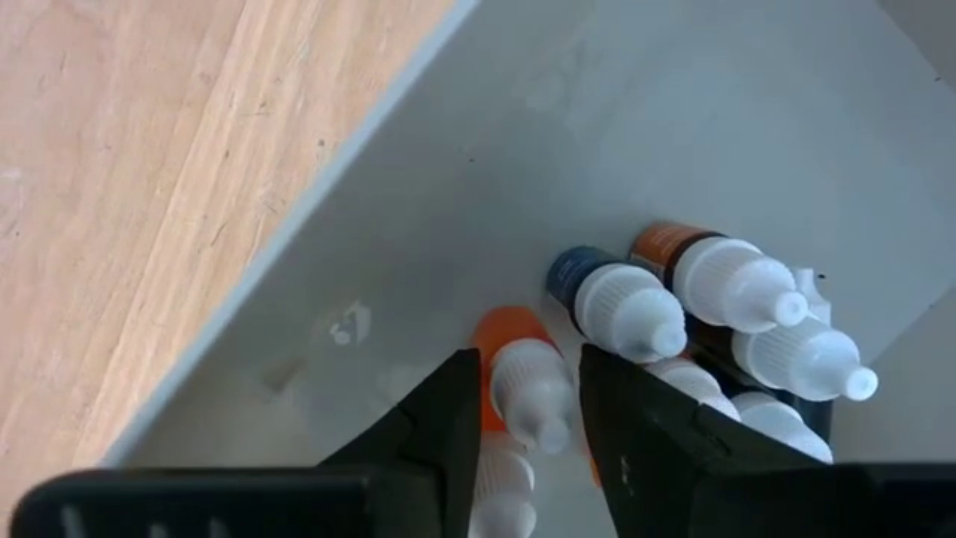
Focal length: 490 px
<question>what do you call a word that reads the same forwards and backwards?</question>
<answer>it's called a palindrome, like 'level'.</answer>
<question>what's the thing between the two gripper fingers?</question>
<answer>a small bottle with a pointed cap</answer>
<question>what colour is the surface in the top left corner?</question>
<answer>light wood brown</answer>
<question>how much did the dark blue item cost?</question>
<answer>can't tell from the photo</answer>
